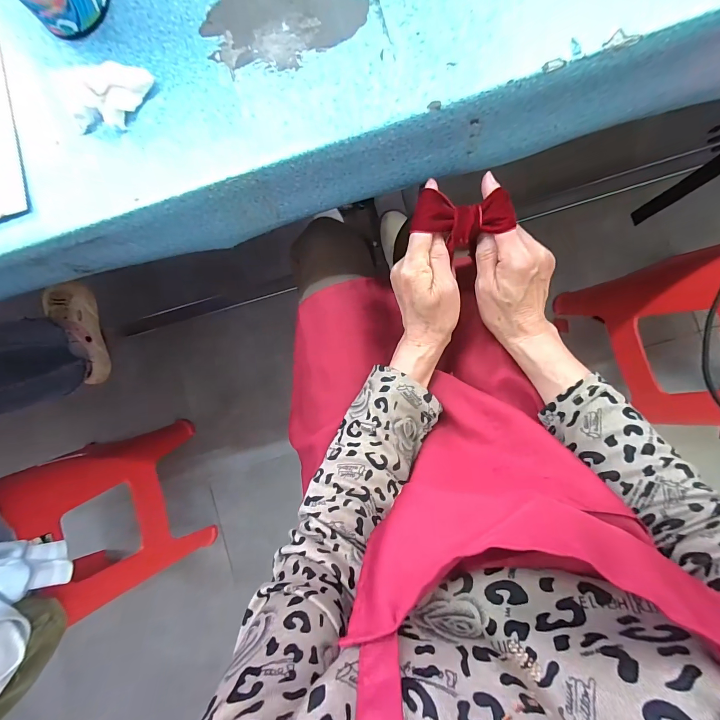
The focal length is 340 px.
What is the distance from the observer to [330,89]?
257 millimetres

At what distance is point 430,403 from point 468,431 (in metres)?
0.043

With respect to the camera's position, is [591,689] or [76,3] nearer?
[591,689]

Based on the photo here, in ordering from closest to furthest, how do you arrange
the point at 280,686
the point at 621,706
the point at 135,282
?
the point at 621,706, the point at 280,686, the point at 135,282

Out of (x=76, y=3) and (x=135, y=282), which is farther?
(x=135, y=282)

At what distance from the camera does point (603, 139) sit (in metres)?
0.934

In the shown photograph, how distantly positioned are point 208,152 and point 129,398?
0.952 meters

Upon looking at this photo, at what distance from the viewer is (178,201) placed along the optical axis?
0.891 feet

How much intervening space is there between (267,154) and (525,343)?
27.0 cm

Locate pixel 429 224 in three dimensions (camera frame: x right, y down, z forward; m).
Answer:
(0.061, -0.119, 0.299)

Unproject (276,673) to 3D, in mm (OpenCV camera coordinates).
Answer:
(-47, 177, 193)

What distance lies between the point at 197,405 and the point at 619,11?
108.1 cm

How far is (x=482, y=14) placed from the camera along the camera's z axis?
0.803 feet

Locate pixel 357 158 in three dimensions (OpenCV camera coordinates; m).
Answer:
(-0.002, -0.162, 0.274)

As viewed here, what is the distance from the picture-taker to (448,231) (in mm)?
305

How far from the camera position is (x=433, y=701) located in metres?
0.156

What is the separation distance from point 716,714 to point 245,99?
1.404 ft

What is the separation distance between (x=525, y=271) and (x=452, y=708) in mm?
287

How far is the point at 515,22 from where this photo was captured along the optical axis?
0.796 feet

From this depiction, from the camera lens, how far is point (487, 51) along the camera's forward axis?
0.244 meters

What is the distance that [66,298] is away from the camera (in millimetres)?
832

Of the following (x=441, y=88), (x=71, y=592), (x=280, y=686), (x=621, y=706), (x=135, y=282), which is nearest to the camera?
(x=621, y=706)
